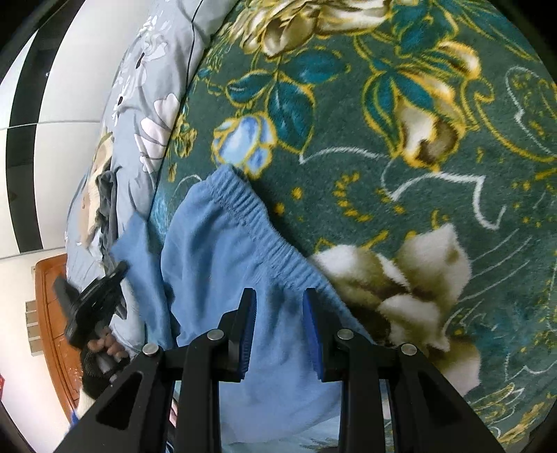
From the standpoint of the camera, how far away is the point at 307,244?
15.0 centimetres

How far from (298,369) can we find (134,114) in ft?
1.352

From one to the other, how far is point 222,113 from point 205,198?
0.104m

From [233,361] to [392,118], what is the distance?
5.81 inches

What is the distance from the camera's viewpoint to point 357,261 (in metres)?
0.129

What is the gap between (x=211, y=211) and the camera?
161 millimetres

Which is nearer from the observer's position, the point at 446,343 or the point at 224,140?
the point at 446,343

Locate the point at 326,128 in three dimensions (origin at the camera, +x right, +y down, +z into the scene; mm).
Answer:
(32, -73, 127)

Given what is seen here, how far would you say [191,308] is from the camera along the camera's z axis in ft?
0.708

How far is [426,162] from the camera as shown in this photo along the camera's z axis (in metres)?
0.093

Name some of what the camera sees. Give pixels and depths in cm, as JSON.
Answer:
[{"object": "floral blanket", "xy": [400, 146], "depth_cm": 10.1}]

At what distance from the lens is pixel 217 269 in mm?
189

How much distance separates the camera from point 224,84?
182 mm

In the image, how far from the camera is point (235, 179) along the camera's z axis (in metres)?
0.147

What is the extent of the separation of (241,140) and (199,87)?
126 millimetres

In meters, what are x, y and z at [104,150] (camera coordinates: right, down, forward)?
(-0.513, -0.261, 0.432)

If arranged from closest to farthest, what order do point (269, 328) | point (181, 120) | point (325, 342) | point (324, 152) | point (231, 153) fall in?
point (325, 342), point (324, 152), point (269, 328), point (231, 153), point (181, 120)
